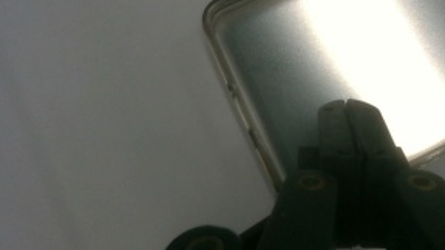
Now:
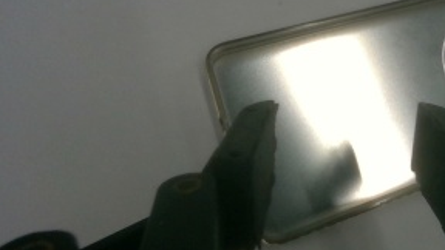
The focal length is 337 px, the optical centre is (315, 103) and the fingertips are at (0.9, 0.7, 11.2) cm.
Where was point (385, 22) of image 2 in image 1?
out of view
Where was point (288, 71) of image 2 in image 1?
[305, 18]
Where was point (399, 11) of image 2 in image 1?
out of view
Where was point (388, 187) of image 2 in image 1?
[440, 139]
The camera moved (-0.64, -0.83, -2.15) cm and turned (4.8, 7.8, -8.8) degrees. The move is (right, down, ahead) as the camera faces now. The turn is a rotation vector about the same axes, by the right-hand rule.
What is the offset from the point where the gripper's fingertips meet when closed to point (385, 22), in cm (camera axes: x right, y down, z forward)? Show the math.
Match in image 1: out of view, so can't triangulate
Depth ≈ 15.8 cm
Right of the camera = (x - centre x) × depth / focal length = (385 - 315) × 15.8 / 337 = 3.3 cm
Down from the camera = (y - centre y) × depth / focal length = (22 - 103) × 15.8 / 337 = -3.8 cm
Offset = (right, down, depth) - fingertips = (3.3, -3.8, 15.8) - (0.9, 0.7, 11.2) = (2.4, -4.5, 4.6) cm
Would the fingertips close on that exact spot? no
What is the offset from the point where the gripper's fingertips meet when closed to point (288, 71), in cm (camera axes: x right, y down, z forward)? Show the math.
Match in image 1: (305, 18)
Lens distortion: small
Without the rotation = (305, 18) rotated by (-4.8, -7.8, 8.8) degrees = (270, 43)
Parallax in y = 43 - 71 = -28 px
Pixels from centre = 43 - 103 = -60 px
Depth = (focal length × move down - pixels from centre × move ahead) / parallax = (337 × (-0.83) - (-60) × (-2.15)) / (-28) = (-279.71 - 129) / (-28) = -408.71 / (-28) = 14.6 cm
Right of the camera = (x - centre x) × depth / focal length = (288 - 315) × 14.6 / 337 = -1.2 cm
Down from the camera = (y - centre y) × depth / focal length = (71 - 103) × 14.6 / 337 = -1.4 cm
Offset = (right, down, depth) - fingertips = (-1.2, -1.4, 14.6) - (0.9, 0.7, 11.2) = (-2.1, -2.1, 3.4) cm
Would the fingertips close on that exact spot? no
